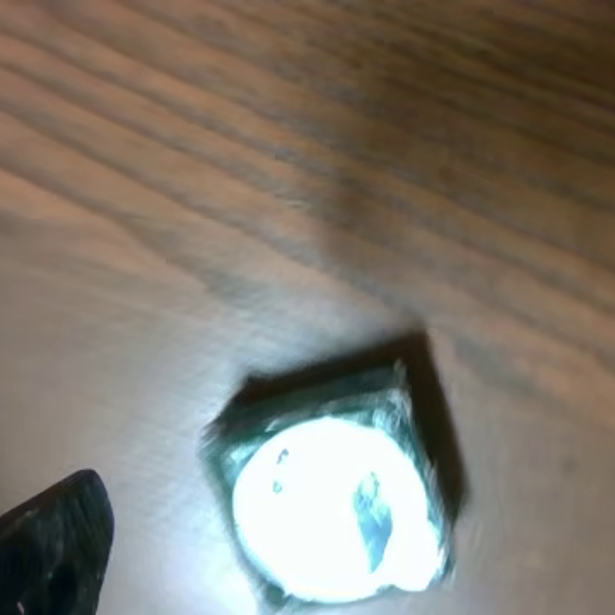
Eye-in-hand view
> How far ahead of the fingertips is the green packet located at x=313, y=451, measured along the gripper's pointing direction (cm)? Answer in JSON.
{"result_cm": 5.1}
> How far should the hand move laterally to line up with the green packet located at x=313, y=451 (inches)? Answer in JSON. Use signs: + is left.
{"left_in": 0.7}
